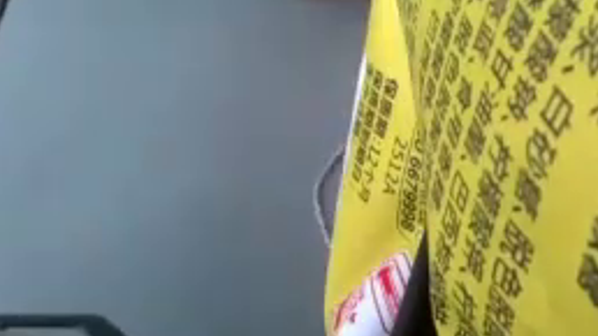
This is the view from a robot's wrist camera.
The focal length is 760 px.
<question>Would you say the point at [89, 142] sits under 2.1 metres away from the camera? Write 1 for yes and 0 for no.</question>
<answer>1</answer>
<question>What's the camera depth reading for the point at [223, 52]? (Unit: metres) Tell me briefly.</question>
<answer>It's 1.7 metres away.</answer>
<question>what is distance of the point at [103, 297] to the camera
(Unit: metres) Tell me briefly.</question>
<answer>1.3 metres, roughly.</answer>
